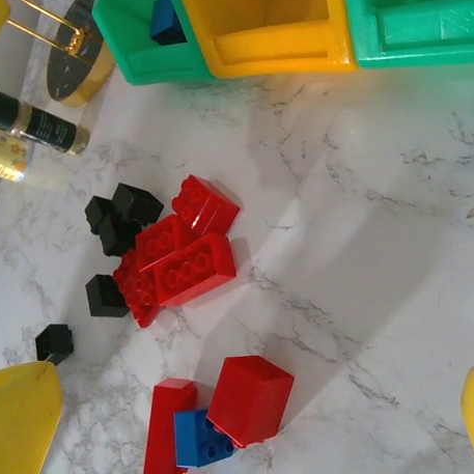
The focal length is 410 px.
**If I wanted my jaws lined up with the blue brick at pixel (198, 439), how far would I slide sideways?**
3.8cm left

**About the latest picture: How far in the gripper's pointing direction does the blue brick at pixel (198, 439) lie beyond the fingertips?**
Roughly 10.1cm

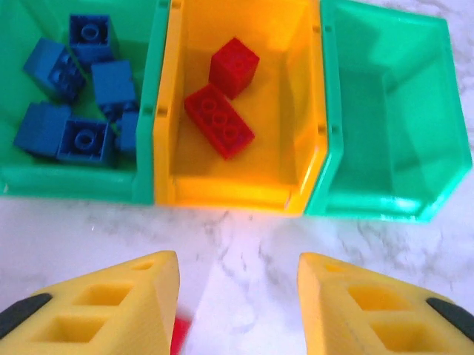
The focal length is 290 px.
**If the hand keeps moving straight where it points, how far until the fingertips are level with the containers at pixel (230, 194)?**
Roughly 12.3cm

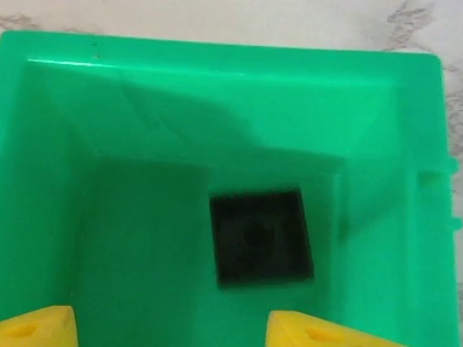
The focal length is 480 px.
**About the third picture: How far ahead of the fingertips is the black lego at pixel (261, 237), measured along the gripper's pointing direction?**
Roughly 7.2cm

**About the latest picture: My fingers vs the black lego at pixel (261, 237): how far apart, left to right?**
3.2cm right

